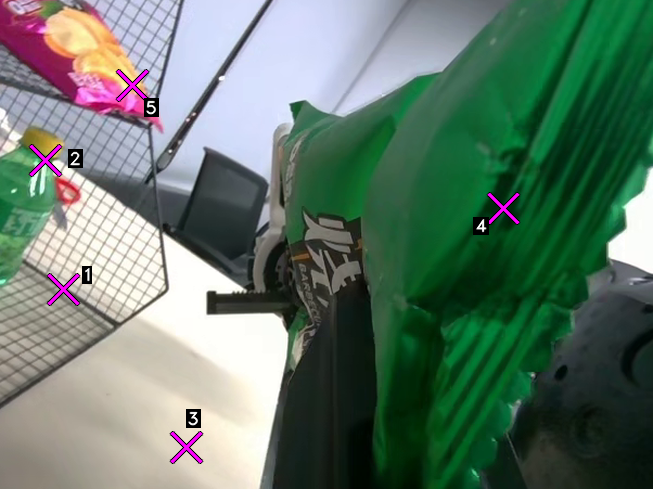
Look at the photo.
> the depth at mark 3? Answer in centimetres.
36.8 centimeters
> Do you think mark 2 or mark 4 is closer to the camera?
mark 4
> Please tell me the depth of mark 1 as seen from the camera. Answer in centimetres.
45.0 centimeters
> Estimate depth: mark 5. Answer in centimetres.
36.1 centimeters
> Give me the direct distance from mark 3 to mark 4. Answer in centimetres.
39.4 centimeters
